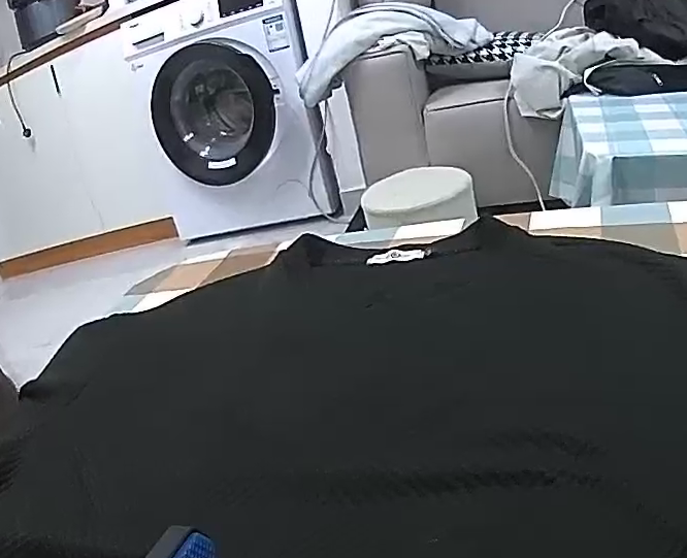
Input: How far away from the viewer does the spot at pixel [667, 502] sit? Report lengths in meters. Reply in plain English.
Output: It's roughly 0.25 m from the lens.
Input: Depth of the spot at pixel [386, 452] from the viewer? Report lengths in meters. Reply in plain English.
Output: Looks like 0.35 m.
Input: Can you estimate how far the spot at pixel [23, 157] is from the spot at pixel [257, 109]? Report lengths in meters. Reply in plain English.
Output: It comes to 1.24 m.
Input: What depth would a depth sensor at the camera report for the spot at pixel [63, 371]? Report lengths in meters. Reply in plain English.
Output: The camera is 0.56 m from the spot at pixel [63, 371].
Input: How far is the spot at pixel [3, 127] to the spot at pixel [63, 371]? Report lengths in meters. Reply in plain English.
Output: That's roughly 2.48 m.
